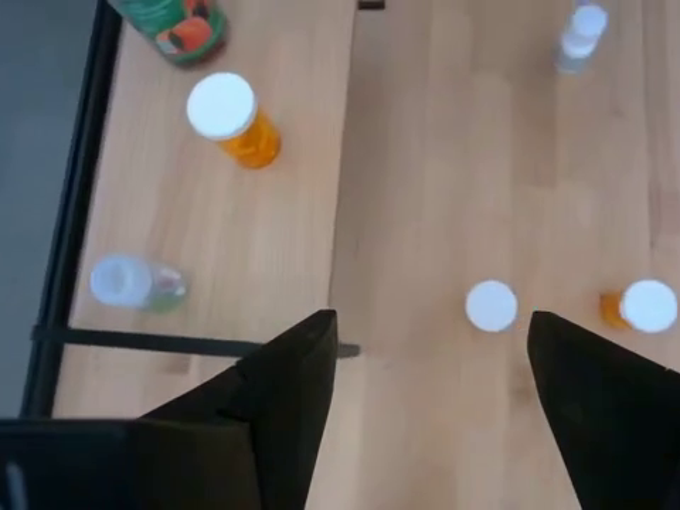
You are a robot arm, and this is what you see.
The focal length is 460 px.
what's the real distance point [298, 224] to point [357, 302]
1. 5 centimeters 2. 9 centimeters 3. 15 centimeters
3.
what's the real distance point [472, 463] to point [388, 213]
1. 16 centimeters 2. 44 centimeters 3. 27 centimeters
3.
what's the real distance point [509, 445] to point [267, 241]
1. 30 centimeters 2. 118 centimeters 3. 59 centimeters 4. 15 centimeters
1.
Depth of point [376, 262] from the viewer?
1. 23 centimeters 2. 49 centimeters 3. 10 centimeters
2.
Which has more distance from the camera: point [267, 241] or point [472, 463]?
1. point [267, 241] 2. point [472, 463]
2.
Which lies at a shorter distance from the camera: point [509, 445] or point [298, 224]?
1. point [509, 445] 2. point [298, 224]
2.
